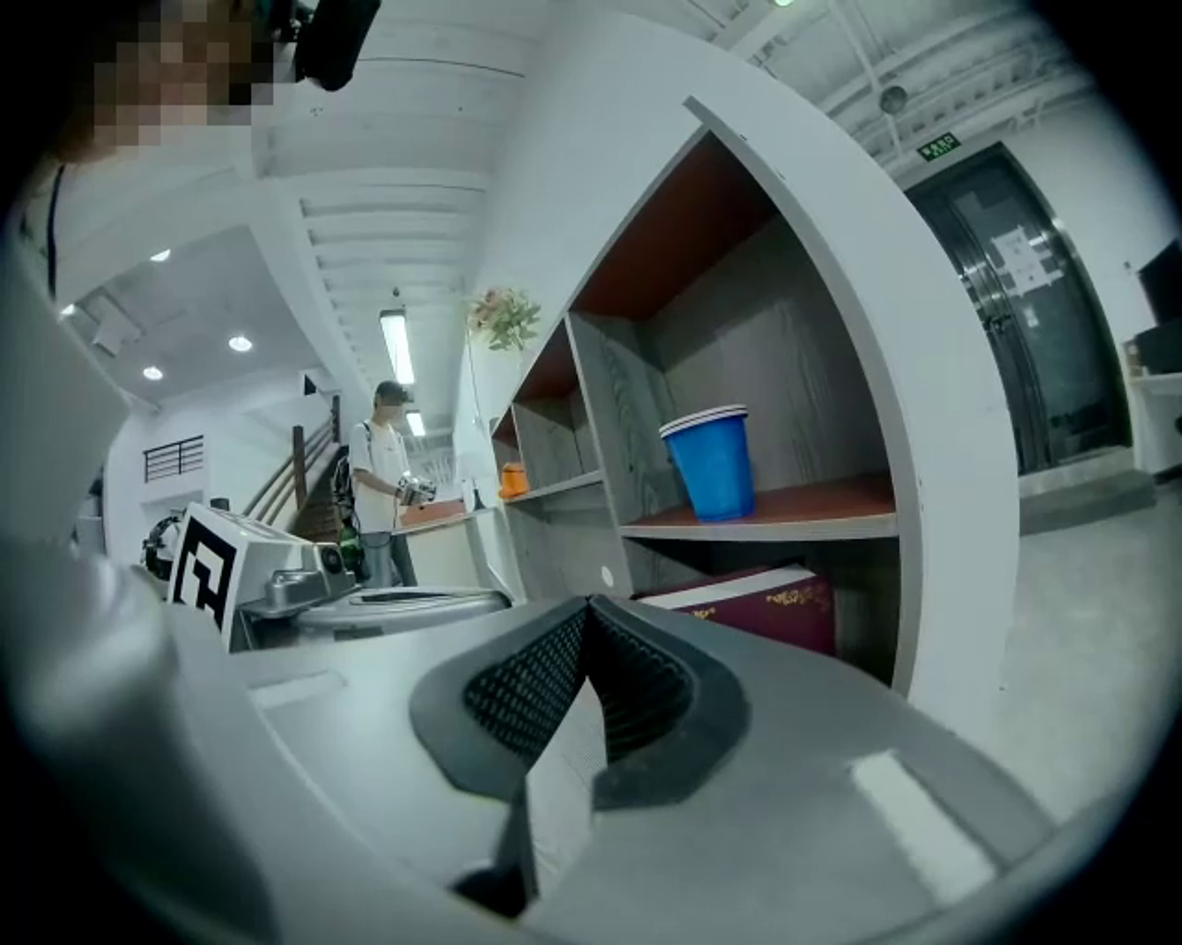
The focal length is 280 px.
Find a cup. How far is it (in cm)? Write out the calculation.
Pixel: (711, 462)
Opposite edges: (677, 467), (749, 461)
Span in the image = √((749 − 677)² + (467 − 461)²) = 72 px
Actual span ≈ 5.8 cm
Depth = focal length × actual span / span in the image = 280 × 5.8 / 72 = 22.6 cm
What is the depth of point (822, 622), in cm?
16.6
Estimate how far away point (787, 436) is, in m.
0.253
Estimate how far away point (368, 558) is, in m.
1.275
